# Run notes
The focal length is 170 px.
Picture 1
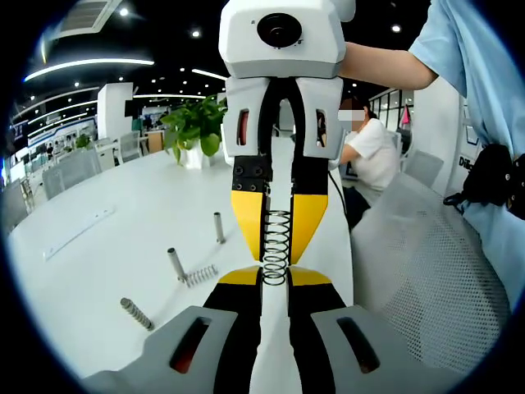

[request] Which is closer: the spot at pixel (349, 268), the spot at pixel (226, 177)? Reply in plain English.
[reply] That's the spot at pixel (349, 268).
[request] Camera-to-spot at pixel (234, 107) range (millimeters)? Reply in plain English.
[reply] It's 106 mm away.
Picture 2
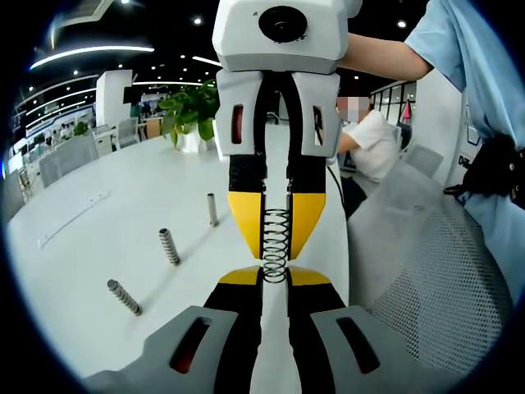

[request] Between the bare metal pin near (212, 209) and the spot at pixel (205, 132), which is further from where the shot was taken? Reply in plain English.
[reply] The farther one is the spot at pixel (205, 132).
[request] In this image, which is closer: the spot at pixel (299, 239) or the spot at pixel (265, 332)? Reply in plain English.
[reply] The spot at pixel (299, 239), I think.
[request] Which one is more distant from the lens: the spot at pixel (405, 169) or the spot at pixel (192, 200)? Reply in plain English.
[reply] That would be the spot at pixel (192, 200).
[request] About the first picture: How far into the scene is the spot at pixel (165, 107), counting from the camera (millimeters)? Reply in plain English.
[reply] 4703 mm or so.
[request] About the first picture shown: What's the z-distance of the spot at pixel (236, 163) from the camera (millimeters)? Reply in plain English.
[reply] That's 107 mm.
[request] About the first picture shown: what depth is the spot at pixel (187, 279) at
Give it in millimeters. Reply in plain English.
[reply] 205 mm from the camera.
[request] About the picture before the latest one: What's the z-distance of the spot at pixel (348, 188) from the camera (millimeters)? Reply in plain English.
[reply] Around 966 mm.
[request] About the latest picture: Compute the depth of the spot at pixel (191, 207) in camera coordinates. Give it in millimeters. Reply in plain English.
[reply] 324 mm.
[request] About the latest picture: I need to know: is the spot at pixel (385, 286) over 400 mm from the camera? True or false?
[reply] False.
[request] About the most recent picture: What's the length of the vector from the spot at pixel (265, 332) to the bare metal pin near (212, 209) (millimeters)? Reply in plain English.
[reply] 197 mm
